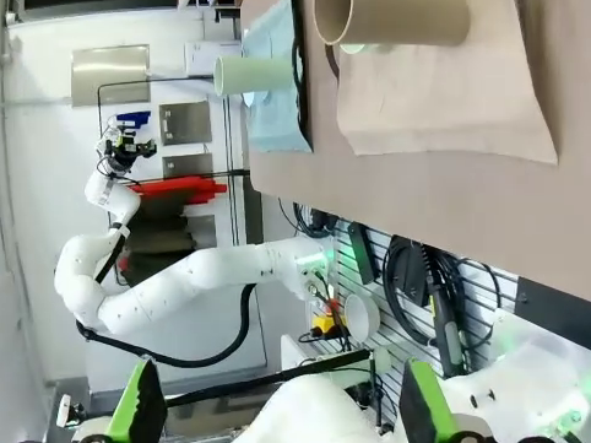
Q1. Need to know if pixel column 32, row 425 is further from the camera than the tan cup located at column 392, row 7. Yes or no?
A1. yes

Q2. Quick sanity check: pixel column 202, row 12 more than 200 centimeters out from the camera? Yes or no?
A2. yes

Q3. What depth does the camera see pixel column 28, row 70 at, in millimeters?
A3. About 3822 millimeters from the camera.

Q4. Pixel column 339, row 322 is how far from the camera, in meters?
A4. 1.123 meters or so.

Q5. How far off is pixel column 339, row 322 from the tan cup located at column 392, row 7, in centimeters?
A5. Looks like 86.7 centimeters.

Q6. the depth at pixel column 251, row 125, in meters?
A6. 1.266 meters.

